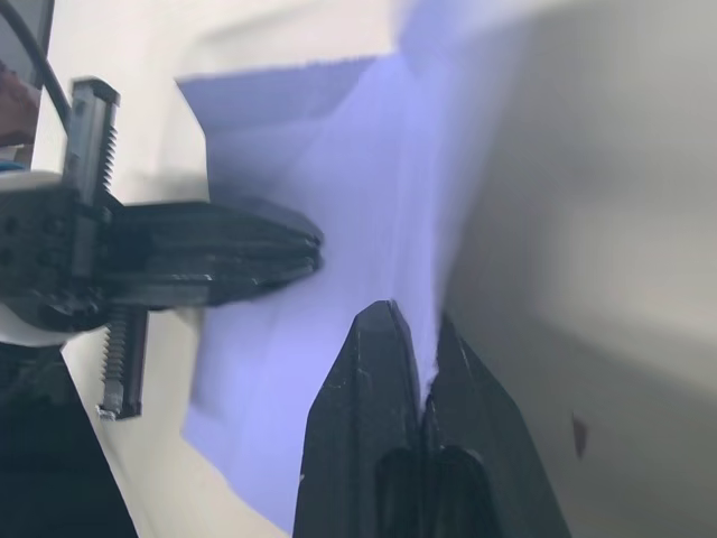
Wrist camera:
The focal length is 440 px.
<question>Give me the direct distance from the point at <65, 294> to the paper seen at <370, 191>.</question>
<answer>3.8 inches</answer>
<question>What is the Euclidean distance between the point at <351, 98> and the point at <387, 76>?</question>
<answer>0.5 inches</answer>
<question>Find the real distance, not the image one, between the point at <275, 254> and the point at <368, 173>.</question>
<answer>1.4 inches</answer>
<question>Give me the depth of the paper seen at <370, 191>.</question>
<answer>4.6 inches</answer>
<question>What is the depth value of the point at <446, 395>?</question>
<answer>2.5 inches</answer>
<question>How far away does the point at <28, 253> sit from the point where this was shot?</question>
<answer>5.0 inches</answer>
